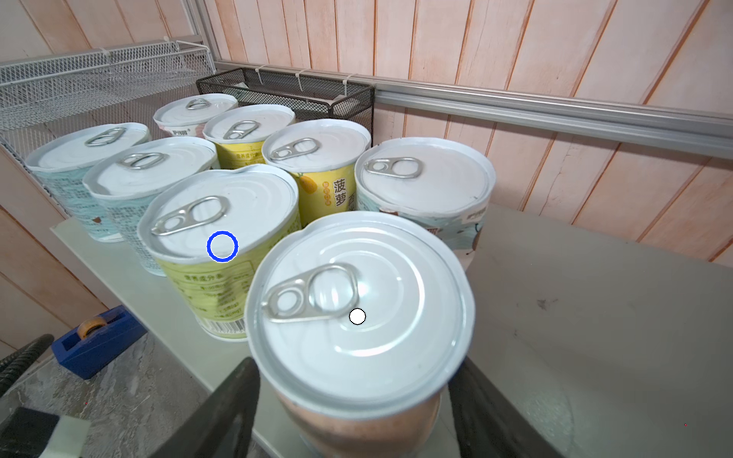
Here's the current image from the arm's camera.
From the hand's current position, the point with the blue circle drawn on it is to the left.
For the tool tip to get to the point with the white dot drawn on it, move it zero centimetres right, three centimetres up and zero centimetres back.
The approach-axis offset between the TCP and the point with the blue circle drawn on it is three centimetres.
